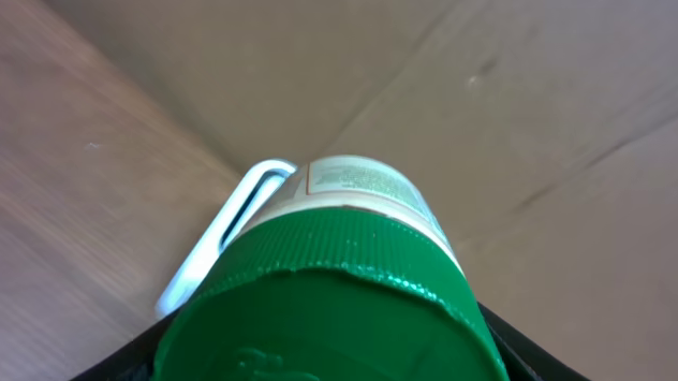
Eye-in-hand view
Q1. Tell me by how much the point at (70, 123) is farther from the camera than the point at (487, 112).
A1. Something like 42 millimeters.

Q2. Tell me by how much the point at (37, 238) is farther from the camera than the point at (427, 240).
A2. Something like 153 millimeters.

Q3. Tell me by how much the point at (344, 135) is farther from the camera than the point at (564, 180).
A3. Something like 55 millimeters.

Q4. What is the direct line distance between the point at (37, 238) and the point at (70, 123)?
A4. Around 109 millimeters.

Q5. Tell me the distance from the viewpoint to the point at (465, 342).
A5. 57 millimeters.

